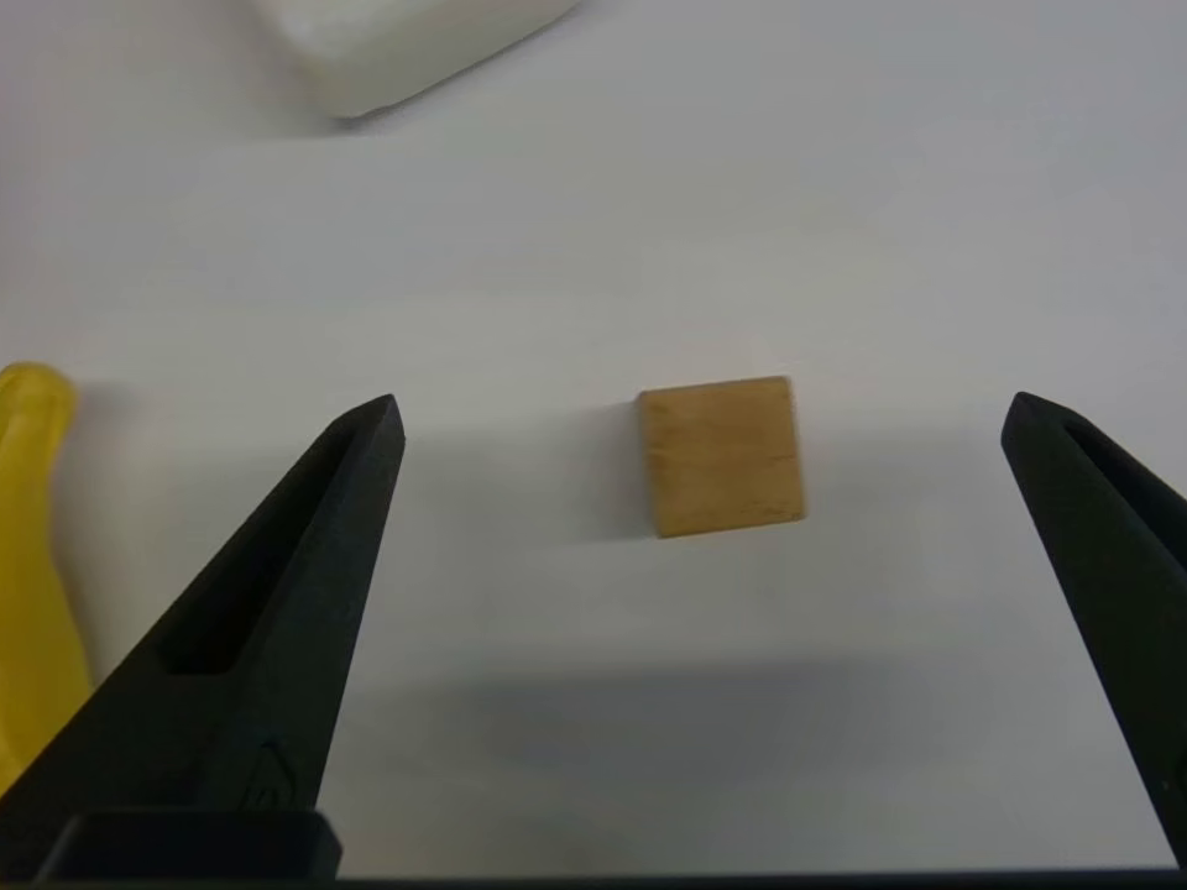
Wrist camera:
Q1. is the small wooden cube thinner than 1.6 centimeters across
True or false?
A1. False.

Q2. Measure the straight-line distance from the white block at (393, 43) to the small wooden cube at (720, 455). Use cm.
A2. 10.4

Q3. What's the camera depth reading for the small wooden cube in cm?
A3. 14.9

